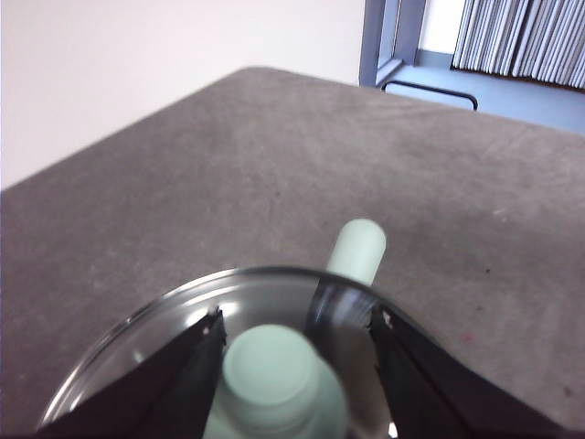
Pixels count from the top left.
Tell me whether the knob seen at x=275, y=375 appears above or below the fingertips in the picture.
below
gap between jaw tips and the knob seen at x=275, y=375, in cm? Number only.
1.7
